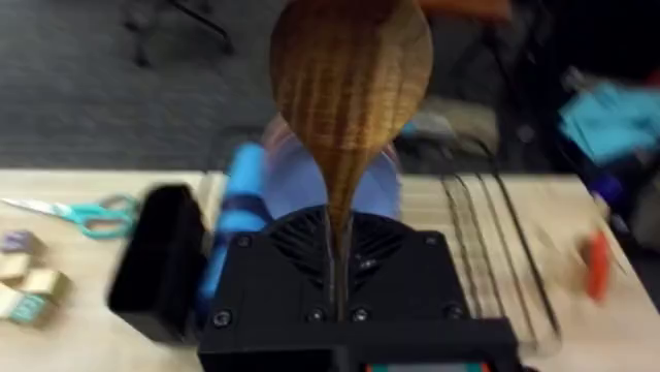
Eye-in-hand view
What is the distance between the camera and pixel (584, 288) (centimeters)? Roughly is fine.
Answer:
The camera is 52 cm from pixel (584, 288).
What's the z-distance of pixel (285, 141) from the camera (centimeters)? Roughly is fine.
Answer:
That's 46 cm.
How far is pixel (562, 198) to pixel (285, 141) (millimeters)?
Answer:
~483 mm
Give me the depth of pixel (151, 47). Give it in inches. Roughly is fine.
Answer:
Pixel (151, 47) sits about 98 in away.
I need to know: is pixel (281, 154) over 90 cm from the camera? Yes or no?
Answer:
No.
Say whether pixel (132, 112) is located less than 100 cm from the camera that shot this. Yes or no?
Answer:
No.
